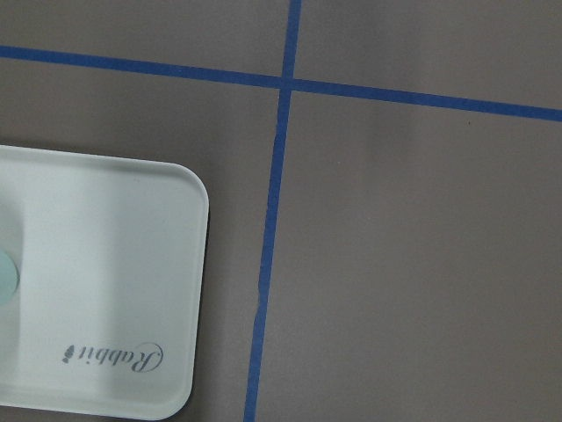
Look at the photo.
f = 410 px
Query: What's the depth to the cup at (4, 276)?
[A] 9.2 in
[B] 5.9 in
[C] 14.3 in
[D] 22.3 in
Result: C
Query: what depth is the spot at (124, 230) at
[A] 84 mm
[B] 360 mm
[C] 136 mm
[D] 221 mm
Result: B
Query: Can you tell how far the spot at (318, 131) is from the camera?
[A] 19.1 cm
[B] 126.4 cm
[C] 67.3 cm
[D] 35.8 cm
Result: D
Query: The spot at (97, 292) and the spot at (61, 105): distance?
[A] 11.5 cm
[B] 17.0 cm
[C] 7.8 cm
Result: B
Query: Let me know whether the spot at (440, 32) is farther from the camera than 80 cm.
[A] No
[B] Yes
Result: A
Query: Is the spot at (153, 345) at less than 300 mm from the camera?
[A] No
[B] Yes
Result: A
